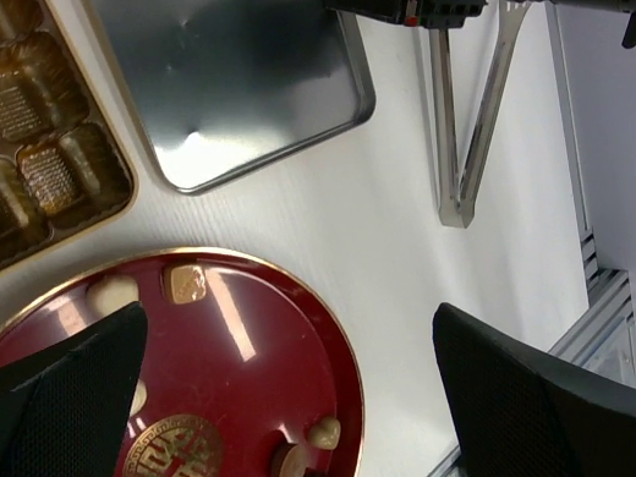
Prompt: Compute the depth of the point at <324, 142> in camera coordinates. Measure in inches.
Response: It's 14.8 inches away.

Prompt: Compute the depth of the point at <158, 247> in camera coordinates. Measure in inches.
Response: It's 12.0 inches away.

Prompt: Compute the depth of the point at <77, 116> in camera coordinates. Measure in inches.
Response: It's 9.4 inches away.

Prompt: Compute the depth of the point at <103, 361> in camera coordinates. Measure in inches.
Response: It's 4.2 inches away.

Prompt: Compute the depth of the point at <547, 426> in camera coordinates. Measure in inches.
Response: It's 3.1 inches away.

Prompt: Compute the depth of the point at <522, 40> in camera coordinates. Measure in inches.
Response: It's 20.6 inches away.

